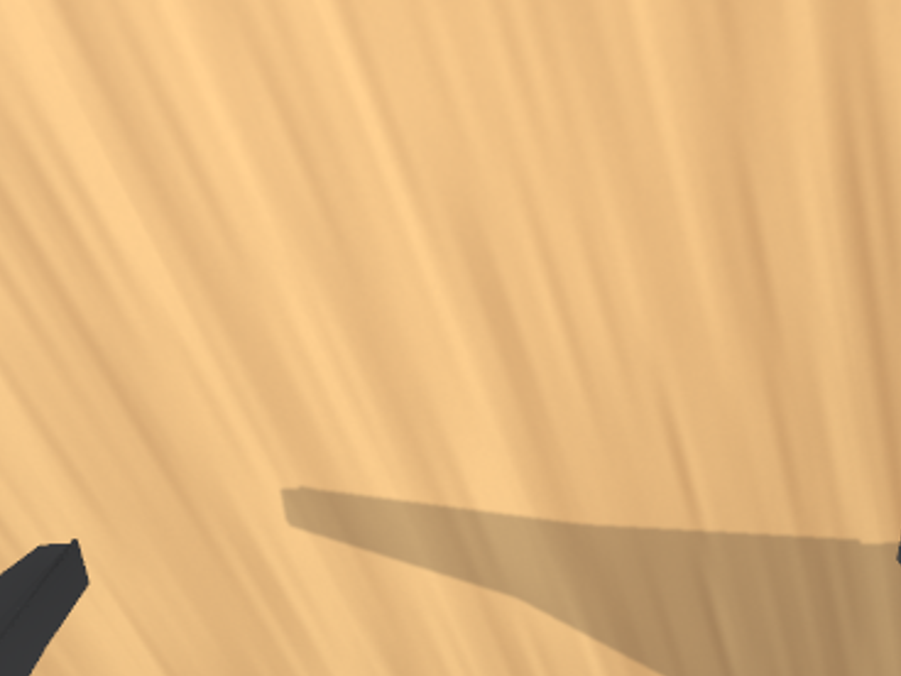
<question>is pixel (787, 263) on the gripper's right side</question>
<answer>yep</answer>
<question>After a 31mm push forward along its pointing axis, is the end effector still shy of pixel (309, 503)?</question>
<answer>nope</answer>
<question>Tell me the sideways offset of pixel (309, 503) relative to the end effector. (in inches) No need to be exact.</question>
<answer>1in left</answer>
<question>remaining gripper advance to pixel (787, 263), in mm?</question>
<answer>16mm</answer>
